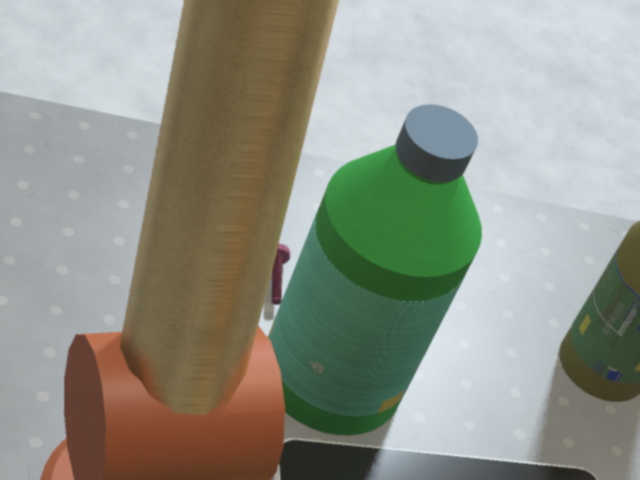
In this image, the depth of the bolt is roughly 78 cm.
The width of the bottle at (377,275) is 7 cm.
The range from the camera to the bottle at (377,275) is 66 cm.
